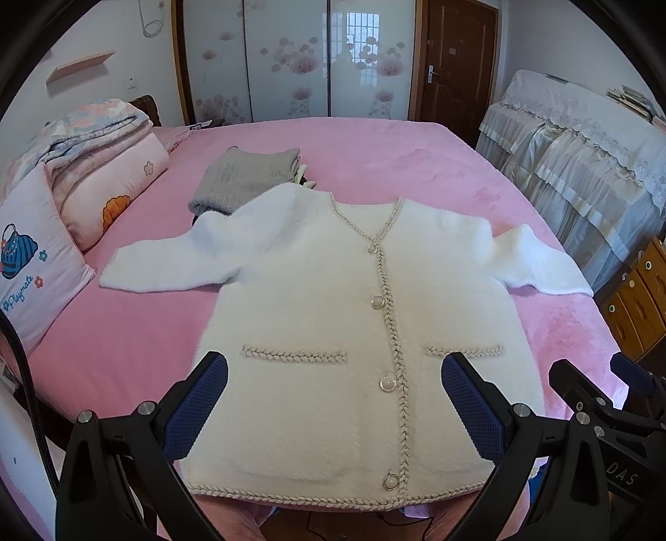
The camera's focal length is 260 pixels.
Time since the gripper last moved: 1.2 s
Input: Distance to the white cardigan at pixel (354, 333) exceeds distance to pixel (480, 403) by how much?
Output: 294 millimetres
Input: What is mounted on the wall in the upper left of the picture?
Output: It is a small wall shelf.
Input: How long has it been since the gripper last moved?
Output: It has been 1.2 s since the gripper last moved.
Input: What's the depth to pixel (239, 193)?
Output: 539 millimetres
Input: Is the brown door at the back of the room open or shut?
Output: Shut
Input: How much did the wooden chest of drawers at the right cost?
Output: The photo can't tell us what the wooden drawers cost.
